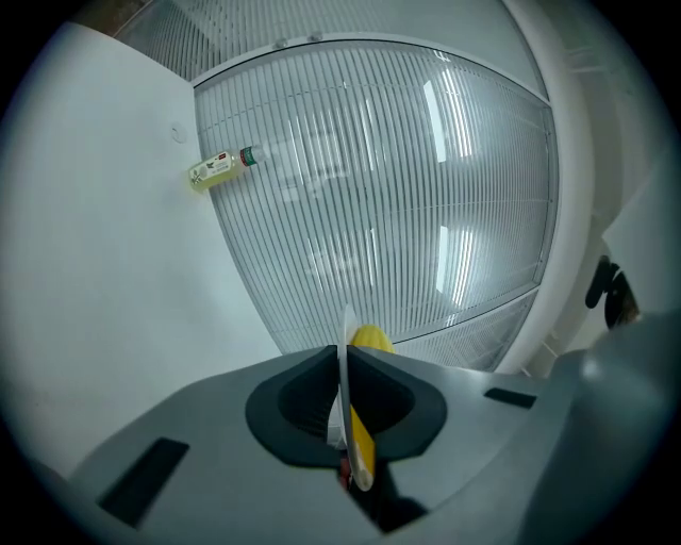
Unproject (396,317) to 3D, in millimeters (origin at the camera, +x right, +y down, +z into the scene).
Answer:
(218, 186, 599)

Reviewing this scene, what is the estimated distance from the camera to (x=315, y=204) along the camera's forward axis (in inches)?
16.20

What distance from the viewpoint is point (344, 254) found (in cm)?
47.8

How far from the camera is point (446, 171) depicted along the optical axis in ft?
1.281

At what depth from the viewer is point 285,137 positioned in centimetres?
32.8

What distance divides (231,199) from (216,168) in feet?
0.415

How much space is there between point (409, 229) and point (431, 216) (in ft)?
0.283

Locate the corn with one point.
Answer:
(370, 339)

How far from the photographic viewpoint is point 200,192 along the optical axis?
303 mm

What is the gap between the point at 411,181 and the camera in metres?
0.400

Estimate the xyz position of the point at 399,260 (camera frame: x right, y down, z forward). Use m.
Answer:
(0.190, -0.034, 0.500)

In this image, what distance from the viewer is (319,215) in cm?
42.5

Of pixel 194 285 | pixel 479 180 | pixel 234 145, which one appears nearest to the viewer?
pixel 194 285

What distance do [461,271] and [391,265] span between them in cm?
31.1

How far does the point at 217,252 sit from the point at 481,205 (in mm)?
847

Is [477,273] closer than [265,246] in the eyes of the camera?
No

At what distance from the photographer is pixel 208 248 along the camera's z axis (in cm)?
32.7

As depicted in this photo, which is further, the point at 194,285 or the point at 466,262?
the point at 466,262

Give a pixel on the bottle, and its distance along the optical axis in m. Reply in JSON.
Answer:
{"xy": [219, 171], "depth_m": 0.263}
